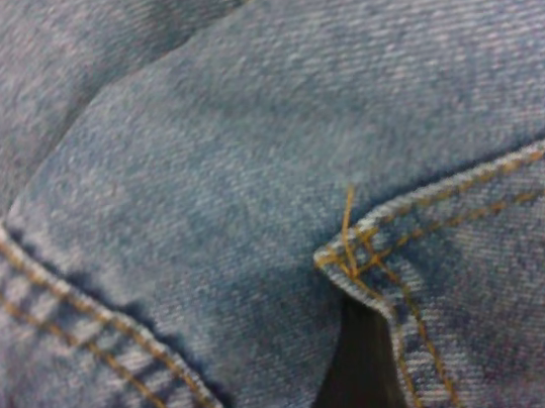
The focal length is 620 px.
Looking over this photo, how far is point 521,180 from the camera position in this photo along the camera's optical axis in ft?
0.341

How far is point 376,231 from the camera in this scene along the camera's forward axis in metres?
0.106

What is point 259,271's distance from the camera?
0.110 metres

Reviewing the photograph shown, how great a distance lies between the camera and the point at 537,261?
10.6cm

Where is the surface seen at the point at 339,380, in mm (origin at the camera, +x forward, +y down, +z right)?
(94, 27, 10)

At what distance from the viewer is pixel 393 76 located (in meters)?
0.102

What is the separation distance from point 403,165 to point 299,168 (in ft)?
0.058

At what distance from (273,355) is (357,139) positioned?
43mm

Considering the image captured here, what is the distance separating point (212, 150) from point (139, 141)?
0.042 feet

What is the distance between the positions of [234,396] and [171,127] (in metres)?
0.051

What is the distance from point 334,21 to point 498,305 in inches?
2.23

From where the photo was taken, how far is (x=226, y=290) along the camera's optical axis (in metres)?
0.111

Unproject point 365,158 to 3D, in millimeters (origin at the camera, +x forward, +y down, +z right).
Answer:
(105, -8, 16)

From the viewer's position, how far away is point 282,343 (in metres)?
0.115

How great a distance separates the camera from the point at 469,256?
0.106m

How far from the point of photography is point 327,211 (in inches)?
4.21

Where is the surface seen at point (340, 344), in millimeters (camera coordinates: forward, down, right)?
(105, 24, 12)
